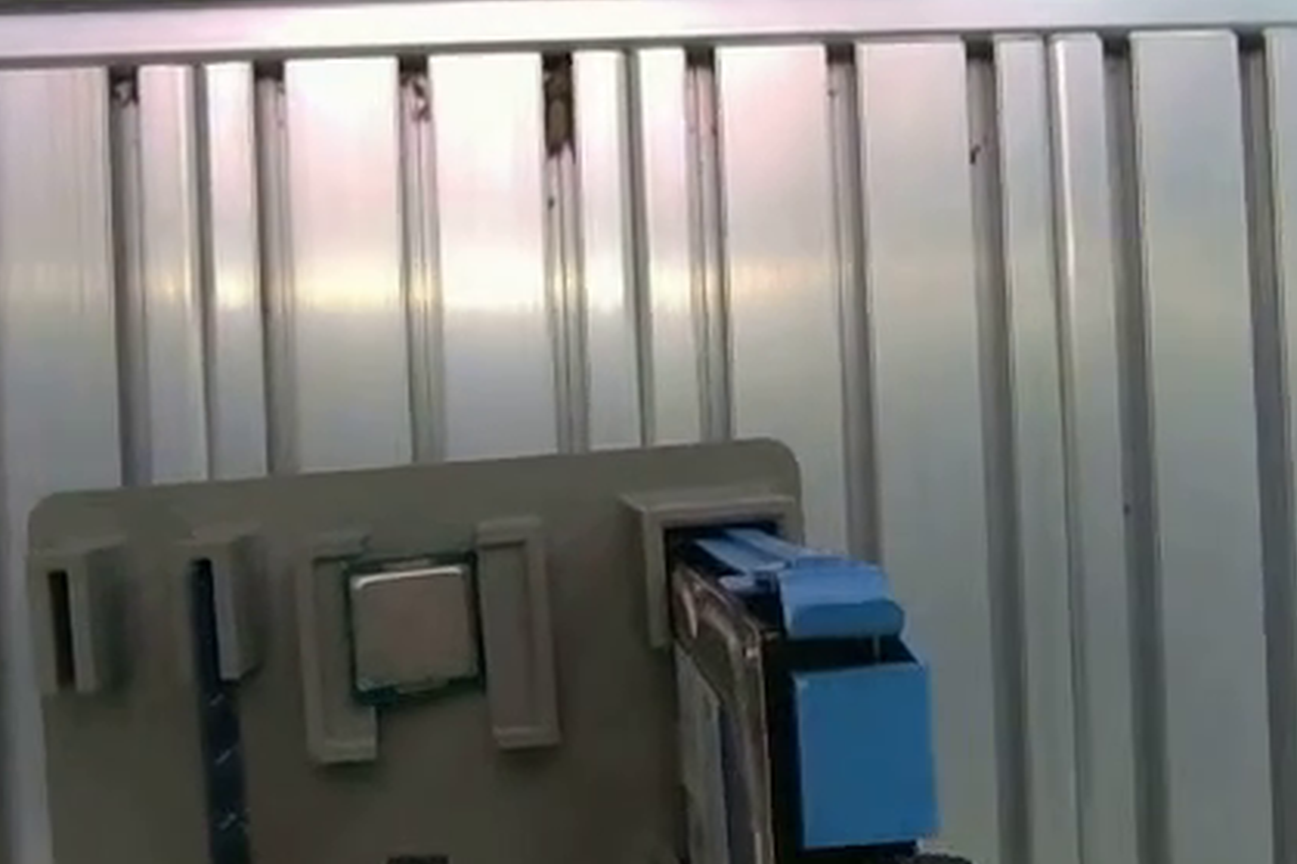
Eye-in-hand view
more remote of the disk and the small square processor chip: The small square processor chip
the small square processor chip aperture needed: 3.1 centimetres
